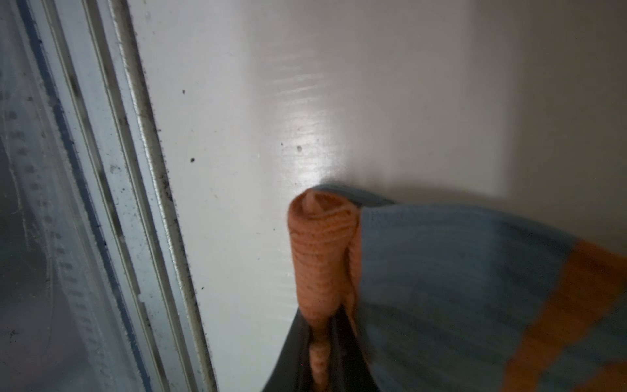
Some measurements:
Seen from the camera, the point at <532, 280> lies at a depth of 7.1 cm.
The distance from the camera to the point at <428, 127> is 7.2 cm.
The distance between the lens and the point at <414, 142> is 7.5 cm.
The point at <196, 51> has a depth from the camera of 9.3 cm.
From where the picture was taken, the point at <421, 47> is about 6.8 cm away.
The point at <414, 142> and the point at <421, 47> sit about 2.7 cm from each other.
